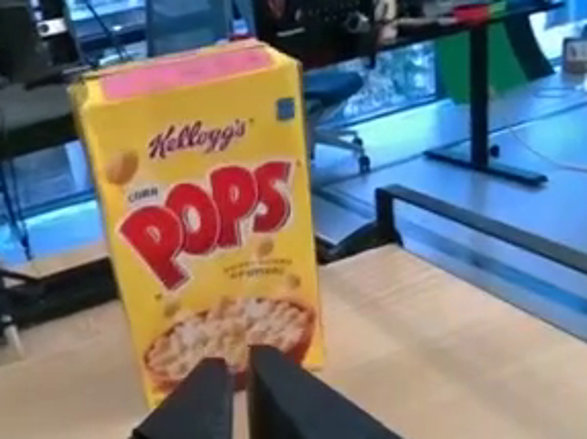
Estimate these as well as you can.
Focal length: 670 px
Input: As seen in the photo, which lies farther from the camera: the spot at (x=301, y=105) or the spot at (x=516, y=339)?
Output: the spot at (x=516, y=339)
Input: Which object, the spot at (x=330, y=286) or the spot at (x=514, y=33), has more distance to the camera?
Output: the spot at (x=514, y=33)
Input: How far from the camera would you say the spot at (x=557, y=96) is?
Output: 4.233 m
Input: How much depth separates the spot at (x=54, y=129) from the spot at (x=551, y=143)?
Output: 2.665 m
